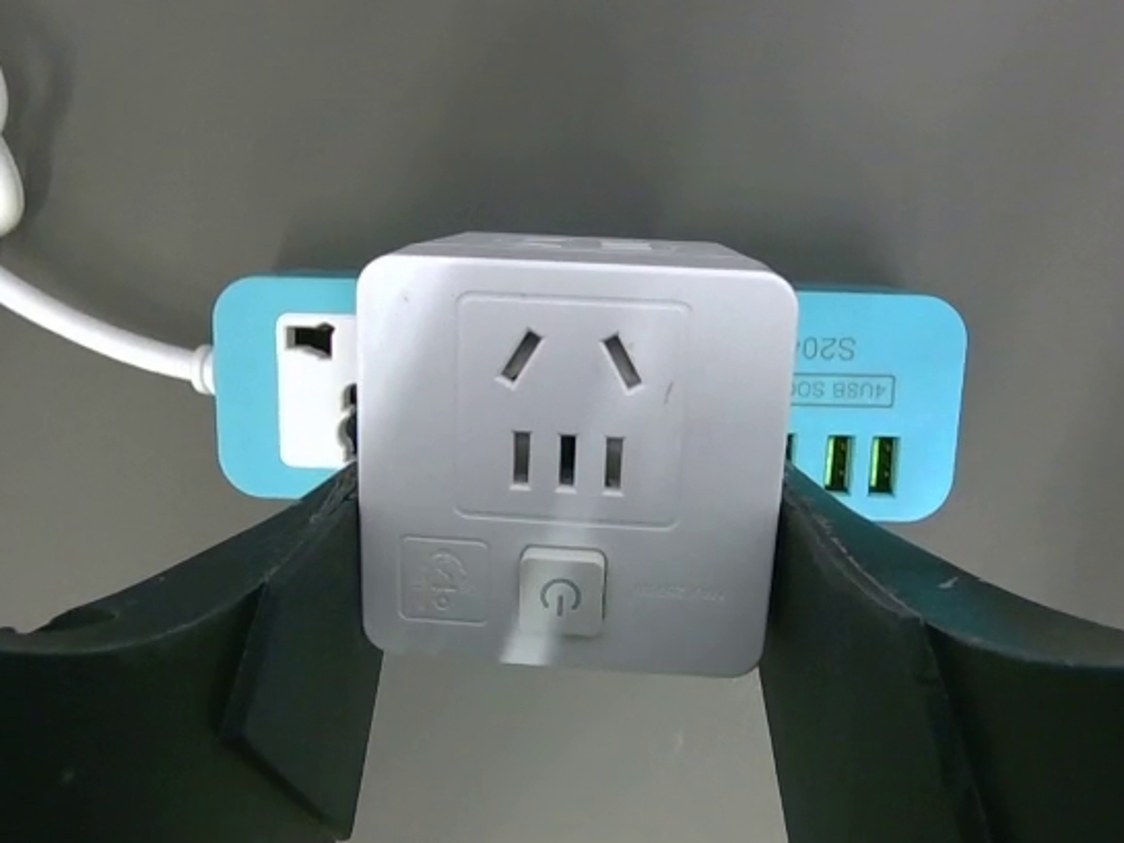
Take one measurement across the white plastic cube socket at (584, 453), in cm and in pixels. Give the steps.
Actual size ≈ 5.9 cm
Edge pixels: (360, 442), (782, 463)
Apparent size = √((782 − 360)² + (463 − 442)²) = 423 px
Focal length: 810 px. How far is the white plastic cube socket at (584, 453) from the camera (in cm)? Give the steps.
Depth = focal length × actual size / apparent size = 810 × 5.9 / 423 = 11.3 cm
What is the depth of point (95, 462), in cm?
21.0
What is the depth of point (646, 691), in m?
0.212
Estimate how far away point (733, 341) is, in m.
0.107
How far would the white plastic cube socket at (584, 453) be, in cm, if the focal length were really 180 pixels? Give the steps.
Depth = focal length × actual size / apparent size = 180 × 5.9 / 423 = 2.5 cm
